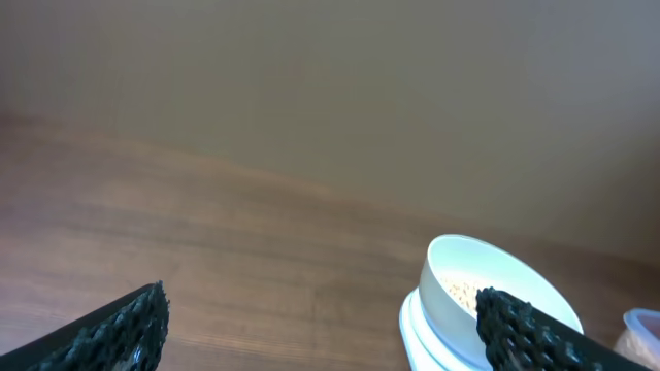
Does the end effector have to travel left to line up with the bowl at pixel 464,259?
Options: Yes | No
No
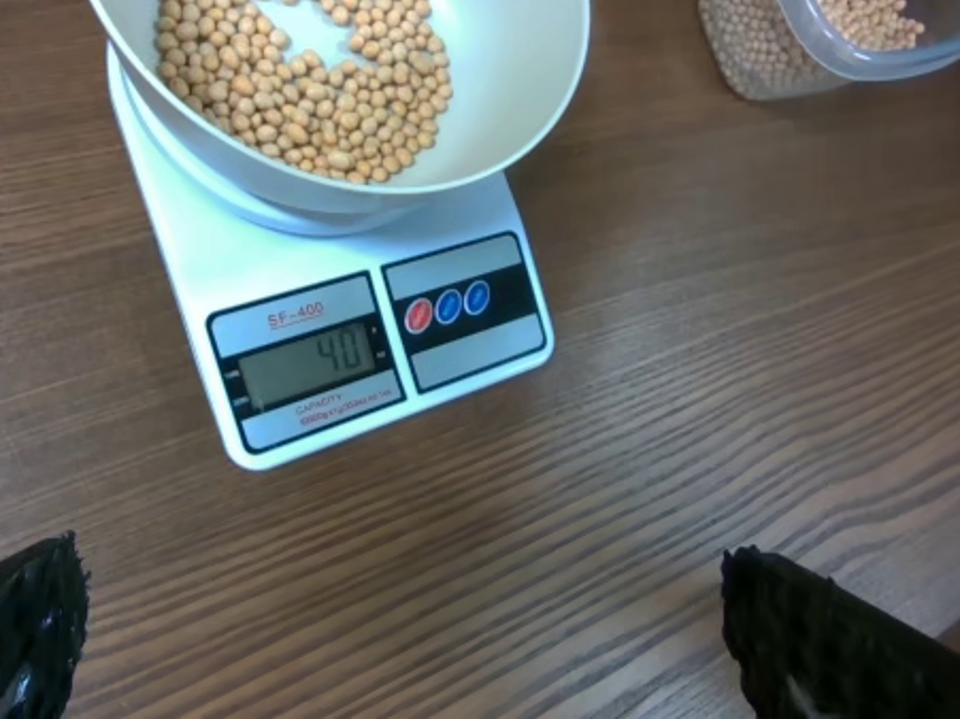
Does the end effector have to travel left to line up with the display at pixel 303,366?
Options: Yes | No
Yes
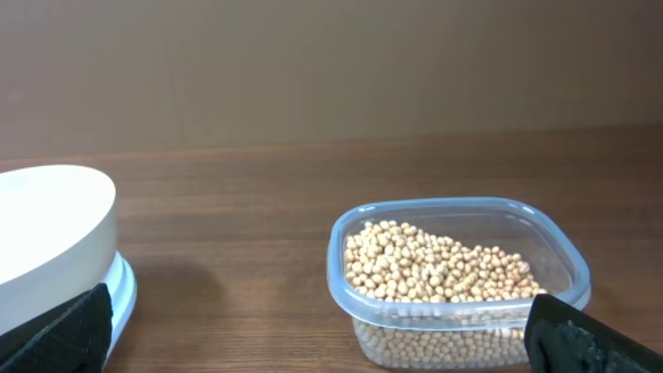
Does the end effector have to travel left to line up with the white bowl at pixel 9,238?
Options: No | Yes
Yes
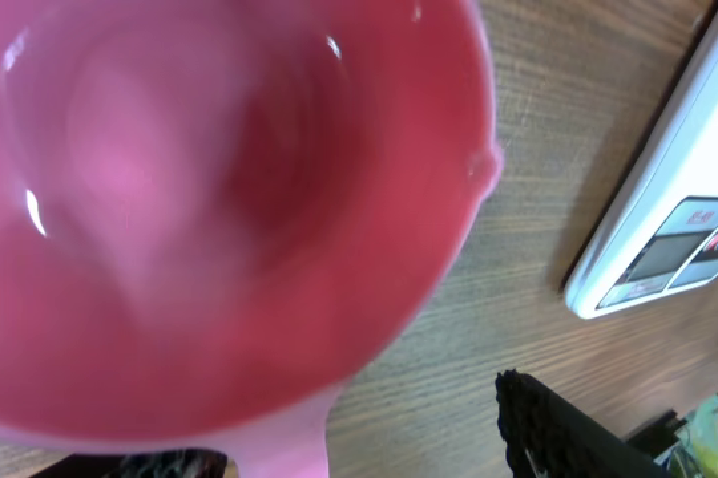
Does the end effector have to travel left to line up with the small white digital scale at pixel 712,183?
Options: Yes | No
No
